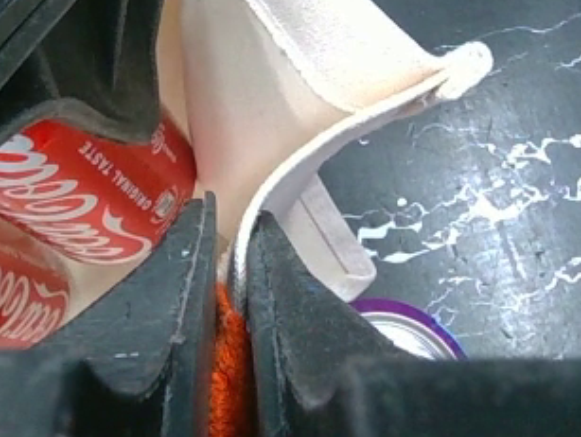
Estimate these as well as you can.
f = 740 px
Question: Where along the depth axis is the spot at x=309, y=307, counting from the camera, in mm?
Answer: That's 96 millimetres.

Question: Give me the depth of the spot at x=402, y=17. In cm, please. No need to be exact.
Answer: Roughly 38 centimetres.

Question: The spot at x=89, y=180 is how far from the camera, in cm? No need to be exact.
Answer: 21 centimetres.

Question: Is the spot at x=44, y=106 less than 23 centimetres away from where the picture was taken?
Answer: yes

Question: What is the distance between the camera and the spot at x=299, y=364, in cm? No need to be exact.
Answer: That's 8 centimetres.

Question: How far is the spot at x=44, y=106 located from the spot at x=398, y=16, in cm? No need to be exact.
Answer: roughly 28 centimetres

